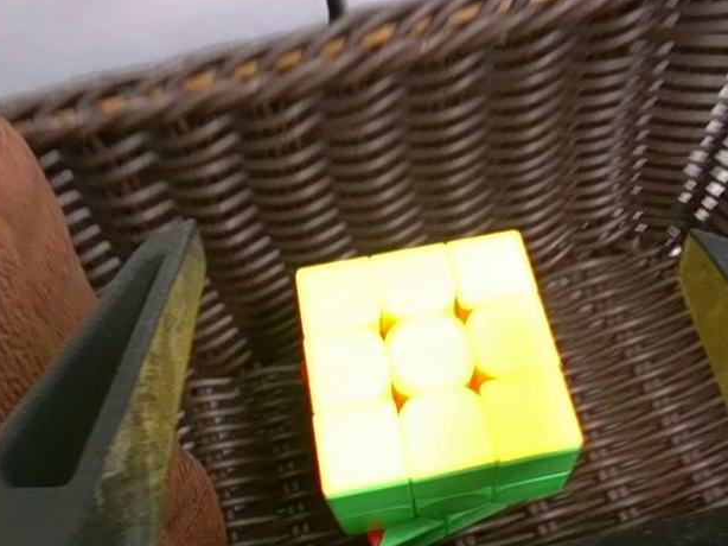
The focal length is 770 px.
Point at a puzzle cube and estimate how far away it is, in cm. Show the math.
Location: (447, 429)
Opposite edges: (313, 420), (562, 374)
Apparent size = sqrt((562 - 313)^2 + (420 - 374)^2) = 253 px
Actual size: about 5.4 cm
Depth = focal length * actual size / apparent size = 770 * 5.4 / 253 = 16.4 cm
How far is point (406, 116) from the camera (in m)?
0.189
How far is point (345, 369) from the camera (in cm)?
16.7
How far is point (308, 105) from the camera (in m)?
0.178
